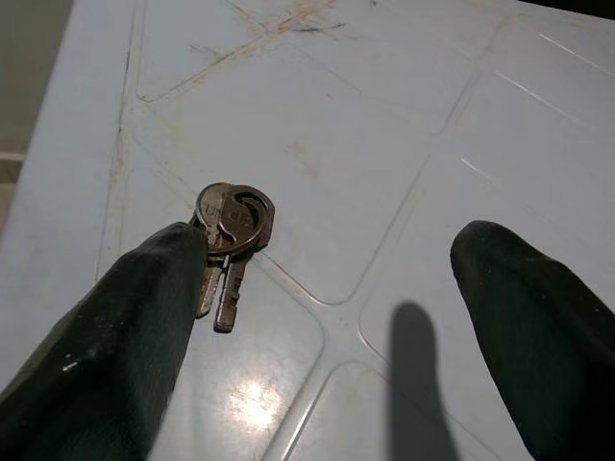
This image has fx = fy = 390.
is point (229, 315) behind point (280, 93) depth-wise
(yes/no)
No

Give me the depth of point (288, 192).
Around 14.4 centimetres

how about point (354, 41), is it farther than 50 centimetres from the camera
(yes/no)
No

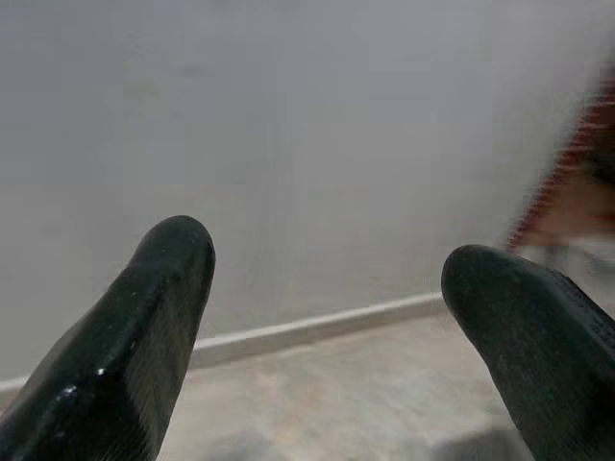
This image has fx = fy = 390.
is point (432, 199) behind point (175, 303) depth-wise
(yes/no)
Yes

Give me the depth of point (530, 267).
Around 7.8 centimetres

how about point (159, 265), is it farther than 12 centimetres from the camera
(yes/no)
No

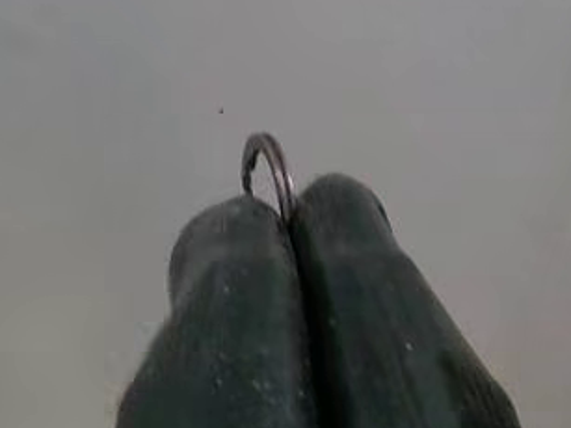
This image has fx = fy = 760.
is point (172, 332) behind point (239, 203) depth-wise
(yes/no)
No

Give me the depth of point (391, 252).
Around 7.8 centimetres

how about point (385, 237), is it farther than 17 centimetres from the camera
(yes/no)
No

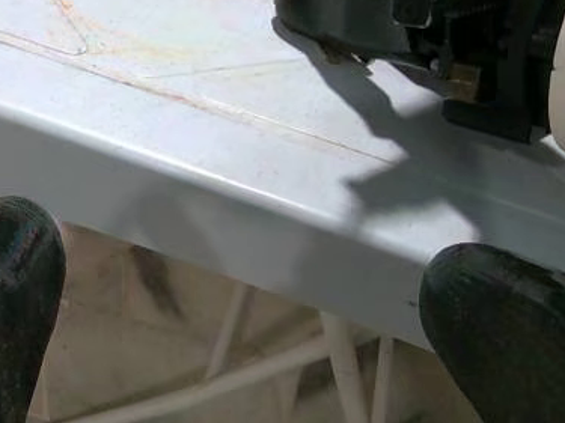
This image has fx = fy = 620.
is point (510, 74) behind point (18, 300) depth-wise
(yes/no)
Yes

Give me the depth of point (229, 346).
Around 89.3 centimetres

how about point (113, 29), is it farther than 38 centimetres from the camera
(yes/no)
No

